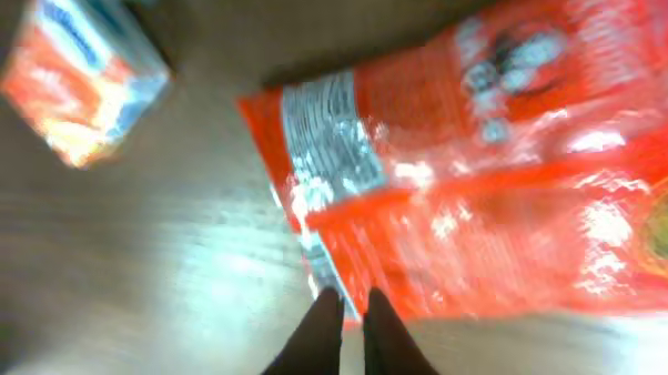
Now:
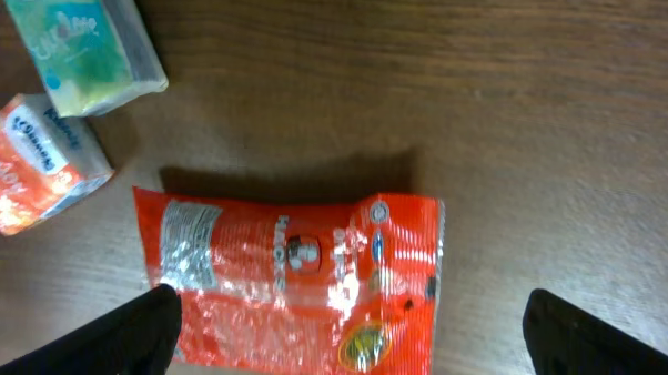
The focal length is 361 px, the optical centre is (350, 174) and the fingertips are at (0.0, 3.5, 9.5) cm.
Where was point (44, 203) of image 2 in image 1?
[101, 117]
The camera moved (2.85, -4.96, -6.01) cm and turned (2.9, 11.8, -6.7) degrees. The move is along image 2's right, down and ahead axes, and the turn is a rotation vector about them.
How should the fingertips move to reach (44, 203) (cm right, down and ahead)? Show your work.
In image 1: (101, 117)
Lens distortion: small
Corrected for the turn = (101, 117) rotated by (-2.9, -11.8, 6.7) degrees = (-16, 88)
Shift in y = 88 − 203 = -115 px
Pixels from centre = 88 − 174 = -86 px
Depth = (focal length × move down − pixels from centre × move ahead) / shift = (361 × (-4.96) − (-86) × (-6.01)) / (-115) = (-1790.56 − 516.86) / (-115) = -2307.42 / (-115) = 20.1 cm
Right of the camera ≈ -17.3 cm
Down from the camera ≈ 1.7 cm
From the fingertips = (right, down, depth) − fingertips = (-17.3, 1.7, 20.1) − (0.0, 3.5, 9.5) = (-17.3, -1.8, 10.6) cm
Between the fingers? no
